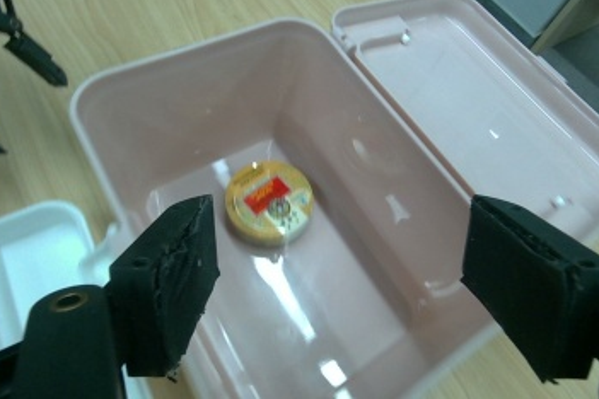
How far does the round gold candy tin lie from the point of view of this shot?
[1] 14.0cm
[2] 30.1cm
2
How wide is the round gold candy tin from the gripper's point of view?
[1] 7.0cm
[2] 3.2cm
1
